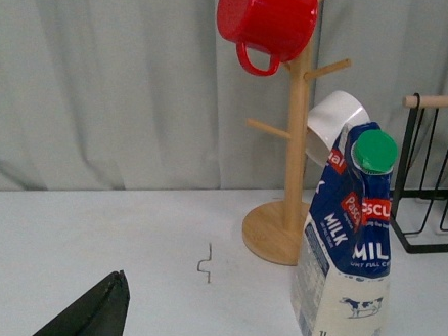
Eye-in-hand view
toward the green cap @ [374, 148], the camera-relative depth direction for the wooden stand @ [272, 228]: closer
Considering the milk carton @ [340, 290] and the cup, the object closer to the gripper's fingertips is the milk carton.
To place the wooden stand @ [272, 228] at the green cap @ [374, 148], the robot would have to move it horizontally to the right in the image.
Along the image's vertical axis, the milk carton @ [340, 290] is displaced from the green cap @ [374, 148] in this direction: down.
